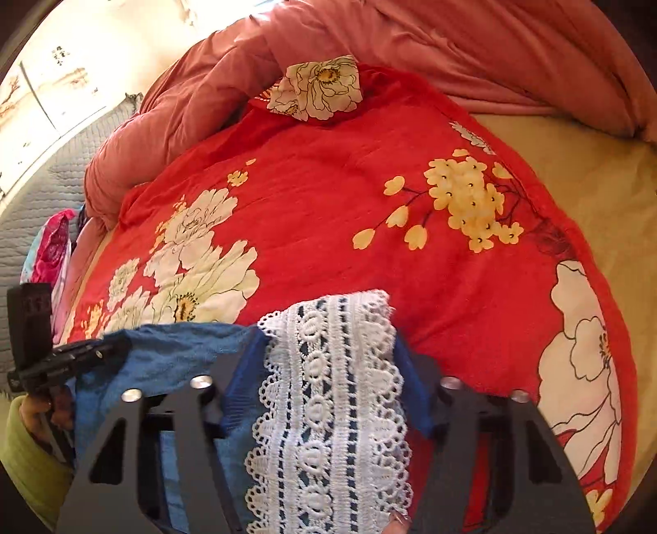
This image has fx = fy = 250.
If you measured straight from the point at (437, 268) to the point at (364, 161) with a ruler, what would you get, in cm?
12.7 cm or so.
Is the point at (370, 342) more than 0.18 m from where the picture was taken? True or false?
false
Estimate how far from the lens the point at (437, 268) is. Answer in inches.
Roughly 5.1 in.
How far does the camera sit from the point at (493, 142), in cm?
Estimated at 17.1 cm.
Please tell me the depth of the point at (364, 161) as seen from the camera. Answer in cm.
The camera is 20.8 cm from the point at (364, 161).
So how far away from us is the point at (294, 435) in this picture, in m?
I'd estimate 0.083 m.
